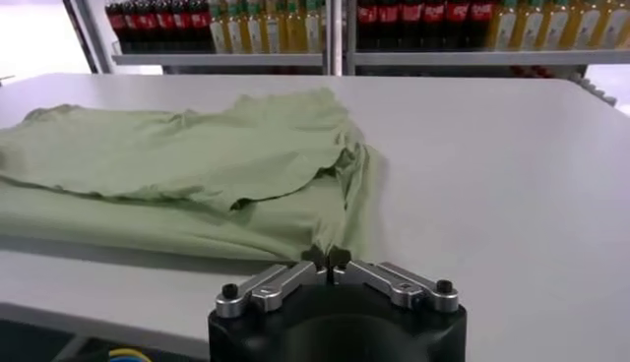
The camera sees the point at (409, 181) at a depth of 34.2 centimeters.
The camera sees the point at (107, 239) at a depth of 27.1 centimeters.
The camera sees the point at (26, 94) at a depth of 66.3 centimeters.
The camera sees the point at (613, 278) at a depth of 23.1 centimeters.
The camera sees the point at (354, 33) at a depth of 108.1 centimeters.
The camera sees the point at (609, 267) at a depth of 24.0 centimeters.
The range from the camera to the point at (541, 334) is 19.9 centimeters.
